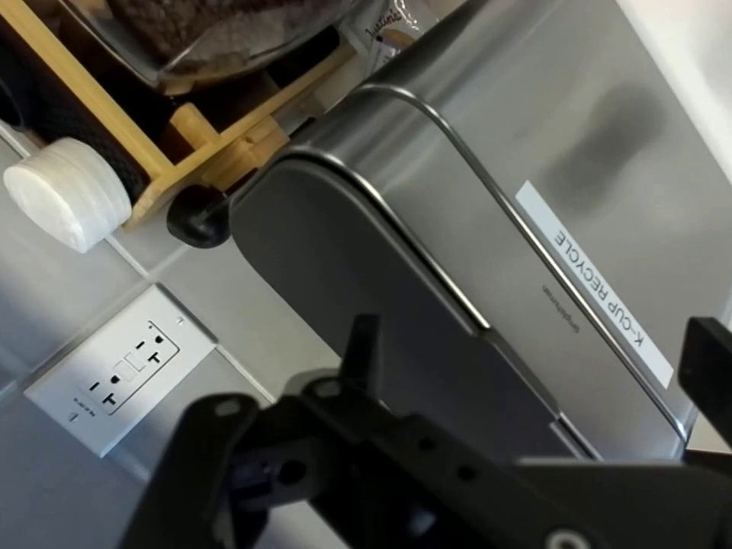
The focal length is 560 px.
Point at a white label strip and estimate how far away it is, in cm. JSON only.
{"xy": [632, 336], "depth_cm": 25.8}
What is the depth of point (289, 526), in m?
0.467
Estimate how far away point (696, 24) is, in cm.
29.8
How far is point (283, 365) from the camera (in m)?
0.491
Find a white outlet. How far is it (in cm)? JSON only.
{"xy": [107, 383], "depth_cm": 40.8}
